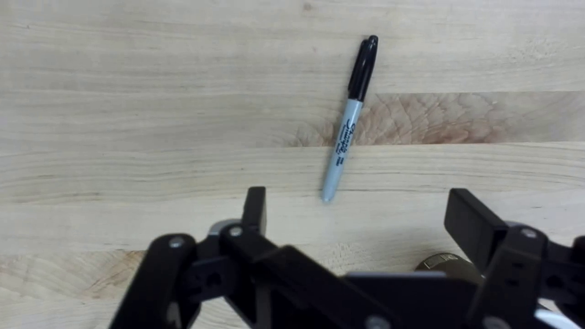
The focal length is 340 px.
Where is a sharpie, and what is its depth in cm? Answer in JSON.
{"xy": [368, 48], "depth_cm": 25.8}
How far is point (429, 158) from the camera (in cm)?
28.5
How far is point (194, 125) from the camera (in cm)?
26.9
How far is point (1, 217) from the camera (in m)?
0.27
